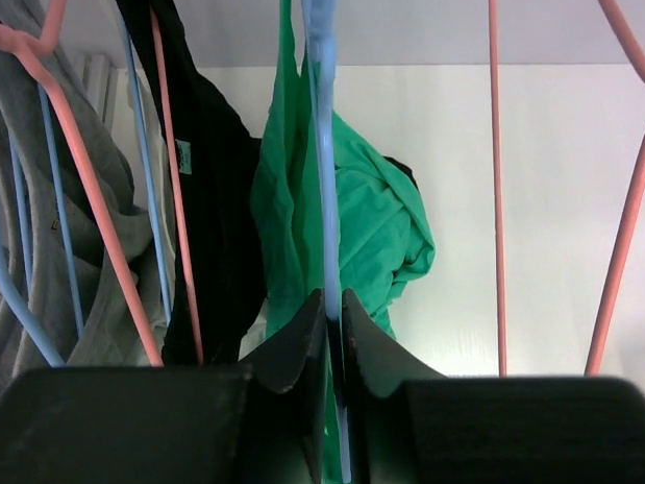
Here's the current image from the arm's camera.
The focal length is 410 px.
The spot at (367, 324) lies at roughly 10.5 cm from the camera.
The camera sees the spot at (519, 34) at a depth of 53.6 cm.
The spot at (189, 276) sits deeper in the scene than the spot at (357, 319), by 12.1 cm.
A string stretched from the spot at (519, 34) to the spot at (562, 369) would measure 43.8 cm.
